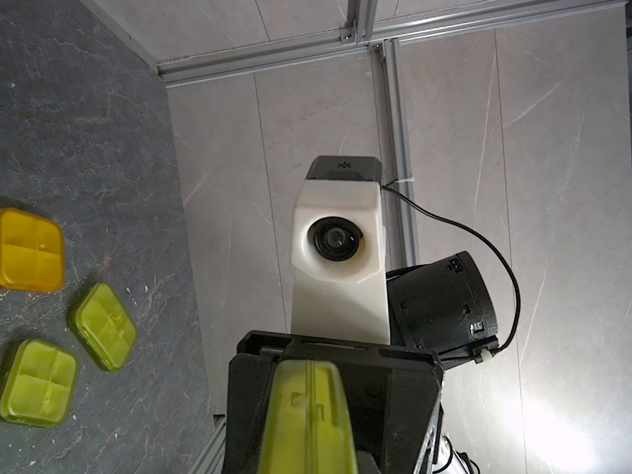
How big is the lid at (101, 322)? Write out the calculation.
Physical span ≈ 9.2 cm
Endpoints: (83, 298), (128, 356)
Apparent span = √((128 - 83)² + (356 - 298)²) = 73 px
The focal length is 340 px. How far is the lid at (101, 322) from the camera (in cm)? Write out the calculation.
Distance from the camera = focal length × physical span / apparent span = 340 × 9.2 / 73 = 42.8 cm
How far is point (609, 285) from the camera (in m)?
0.72
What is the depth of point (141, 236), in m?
0.56
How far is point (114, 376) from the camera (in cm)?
45.8
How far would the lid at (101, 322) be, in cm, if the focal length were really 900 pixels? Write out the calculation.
Distance from the camera = focal length × physical span / apparent span = 900 × 9.2 / 73 = 113.4 cm
